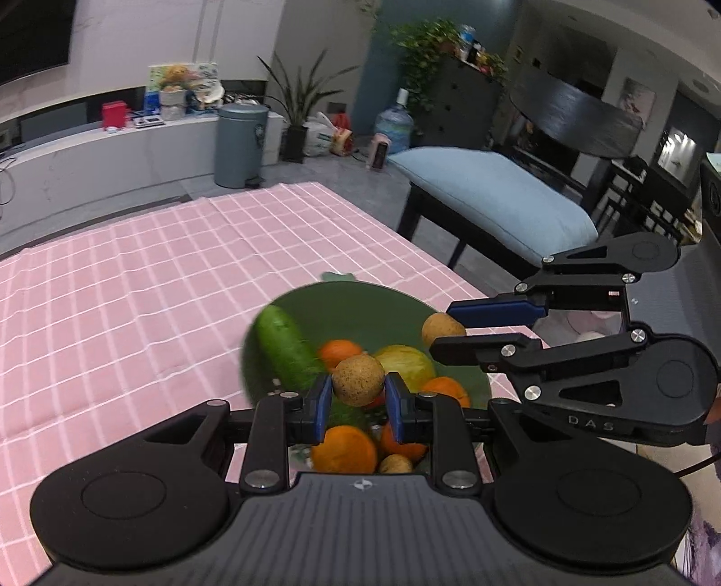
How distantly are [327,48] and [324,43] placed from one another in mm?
42

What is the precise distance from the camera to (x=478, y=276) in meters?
1.38

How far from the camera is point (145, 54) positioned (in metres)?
1.03

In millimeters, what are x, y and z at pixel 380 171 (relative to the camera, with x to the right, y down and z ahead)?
(119, -850, 2114)

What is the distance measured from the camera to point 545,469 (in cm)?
5.4

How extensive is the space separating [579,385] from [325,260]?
1.296 ft

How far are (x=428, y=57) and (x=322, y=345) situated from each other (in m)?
2.56

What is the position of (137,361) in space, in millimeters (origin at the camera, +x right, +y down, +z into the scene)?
(-214, 59, 267)

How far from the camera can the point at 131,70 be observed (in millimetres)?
1045

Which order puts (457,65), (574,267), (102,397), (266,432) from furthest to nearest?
(457,65)
(102,397)
(574,267)
(266,432)

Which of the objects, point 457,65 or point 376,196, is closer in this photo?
point 376,196

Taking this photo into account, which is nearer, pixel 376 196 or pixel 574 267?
pixel 574 267

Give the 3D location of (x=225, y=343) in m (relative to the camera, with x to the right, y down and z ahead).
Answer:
(-0.136, 0.043, 0.314)

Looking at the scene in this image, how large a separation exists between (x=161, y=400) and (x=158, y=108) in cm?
168.8

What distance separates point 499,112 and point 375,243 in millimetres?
3268

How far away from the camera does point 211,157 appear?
146.2 cm

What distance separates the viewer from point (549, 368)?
121 mm

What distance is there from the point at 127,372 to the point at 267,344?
0.513ft

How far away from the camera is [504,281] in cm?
142.0

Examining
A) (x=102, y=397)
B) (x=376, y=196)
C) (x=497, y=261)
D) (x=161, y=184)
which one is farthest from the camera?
(x=376, y=196)

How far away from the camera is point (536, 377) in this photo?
124mm

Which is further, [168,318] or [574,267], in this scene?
[168,318]

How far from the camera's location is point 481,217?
0.60 m
